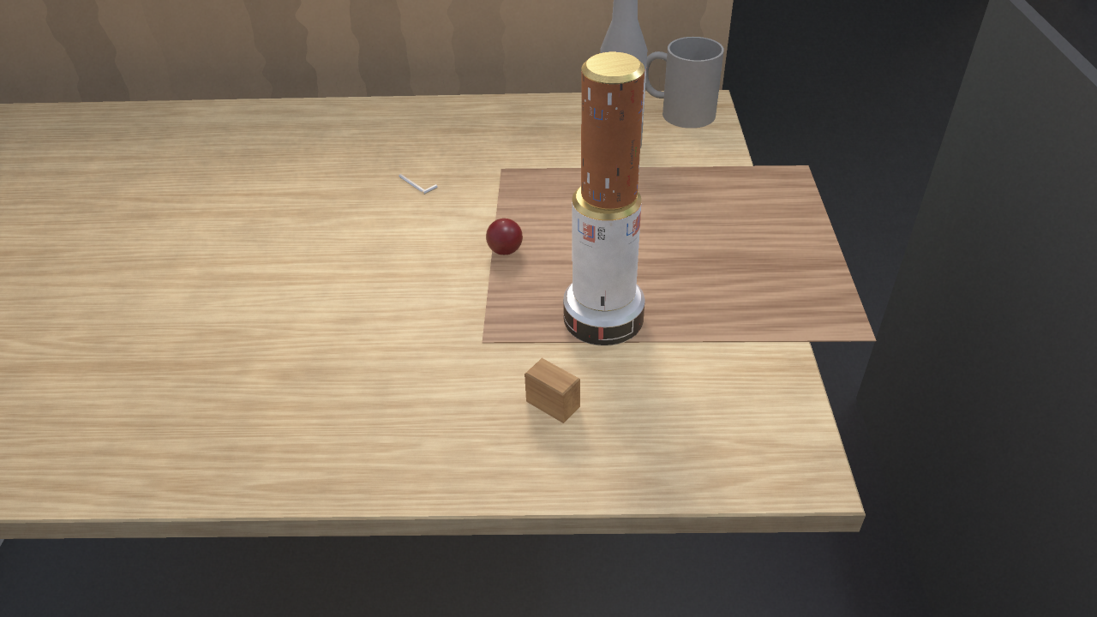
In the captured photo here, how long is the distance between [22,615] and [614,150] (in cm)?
136.5

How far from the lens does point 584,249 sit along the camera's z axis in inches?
31.65

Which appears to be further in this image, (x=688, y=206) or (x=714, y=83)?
(x=714, y=83)

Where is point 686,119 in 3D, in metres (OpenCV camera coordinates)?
(0.195, -0.266, 1.178)

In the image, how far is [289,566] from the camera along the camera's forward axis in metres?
1.49

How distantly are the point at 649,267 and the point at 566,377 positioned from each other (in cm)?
23.2

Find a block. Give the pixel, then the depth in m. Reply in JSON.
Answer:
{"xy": [553, 390], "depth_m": 0.769}

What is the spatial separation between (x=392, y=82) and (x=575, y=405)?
2.603 feet

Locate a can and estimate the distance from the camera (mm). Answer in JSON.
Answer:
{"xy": [604, 254], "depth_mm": 797}

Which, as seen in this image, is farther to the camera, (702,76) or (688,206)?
(702,76)

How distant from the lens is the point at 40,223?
1.05 metres

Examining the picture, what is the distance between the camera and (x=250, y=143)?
118.4 cm

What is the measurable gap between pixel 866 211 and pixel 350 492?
1864 millimetres

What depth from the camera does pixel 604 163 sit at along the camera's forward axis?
28.95 inches

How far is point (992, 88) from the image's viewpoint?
1.18 metres

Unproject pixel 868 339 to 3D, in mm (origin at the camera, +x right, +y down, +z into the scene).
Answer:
(330, 32, 862)

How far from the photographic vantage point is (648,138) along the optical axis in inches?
46.01

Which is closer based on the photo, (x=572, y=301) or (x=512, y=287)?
(x=572, y=301)

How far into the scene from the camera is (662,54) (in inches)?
45.93
